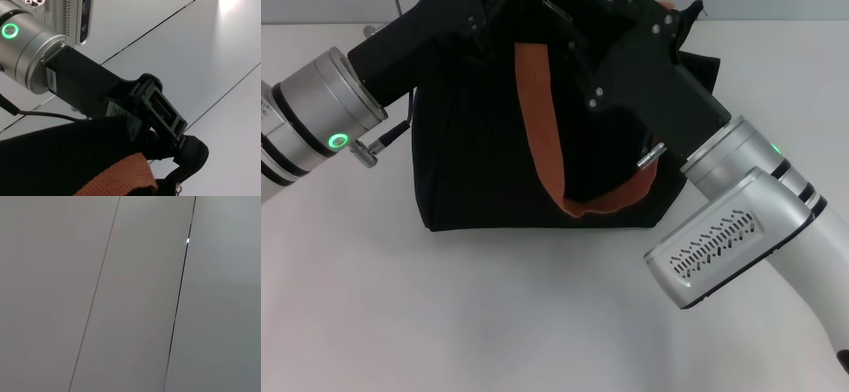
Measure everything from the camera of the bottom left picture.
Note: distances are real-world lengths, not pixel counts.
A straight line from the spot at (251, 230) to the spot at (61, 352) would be 64.8 centimetres long.
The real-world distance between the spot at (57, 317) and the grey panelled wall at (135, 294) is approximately 24.4 centimetres.
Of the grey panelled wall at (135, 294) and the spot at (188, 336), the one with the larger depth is the spot at (188, 336).
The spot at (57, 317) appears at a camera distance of 43.1 centimetres.
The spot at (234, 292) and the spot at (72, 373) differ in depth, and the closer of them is the spot at (72, 373).
